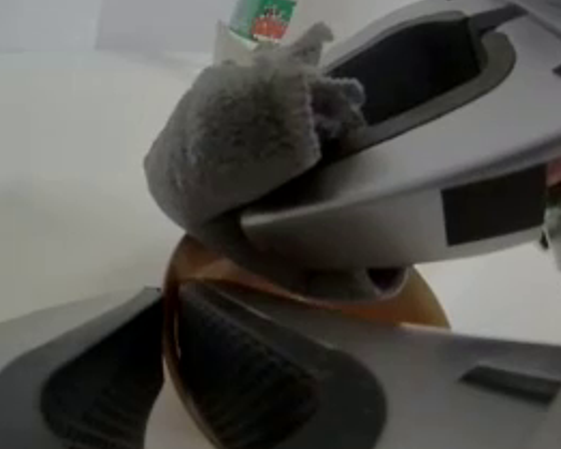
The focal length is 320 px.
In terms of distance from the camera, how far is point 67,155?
17.0 centimetres

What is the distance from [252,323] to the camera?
8.6 centimetres

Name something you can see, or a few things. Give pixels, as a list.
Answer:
- bowl (426, 299)

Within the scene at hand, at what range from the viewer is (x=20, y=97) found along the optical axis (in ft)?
0.56

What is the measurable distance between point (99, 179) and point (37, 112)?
80mm

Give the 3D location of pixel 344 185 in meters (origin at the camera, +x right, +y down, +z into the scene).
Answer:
(0.015, -0.008, 0.078)

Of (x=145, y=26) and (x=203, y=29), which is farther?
(x=203, y=29)

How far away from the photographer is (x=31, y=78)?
0.625 feet

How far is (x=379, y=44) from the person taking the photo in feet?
0.37

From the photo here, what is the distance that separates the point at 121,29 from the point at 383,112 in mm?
304

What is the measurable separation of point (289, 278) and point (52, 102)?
0.22 m

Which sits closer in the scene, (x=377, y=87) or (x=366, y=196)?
(x=366, y=196)

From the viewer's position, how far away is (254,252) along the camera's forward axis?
9.7cm

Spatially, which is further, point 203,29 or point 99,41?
point 203,29

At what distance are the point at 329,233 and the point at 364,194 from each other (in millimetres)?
14

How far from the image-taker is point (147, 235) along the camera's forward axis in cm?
17.0

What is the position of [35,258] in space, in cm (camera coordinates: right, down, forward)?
(-10.9, 2.3, 12.4)

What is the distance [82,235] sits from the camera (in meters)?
0.15
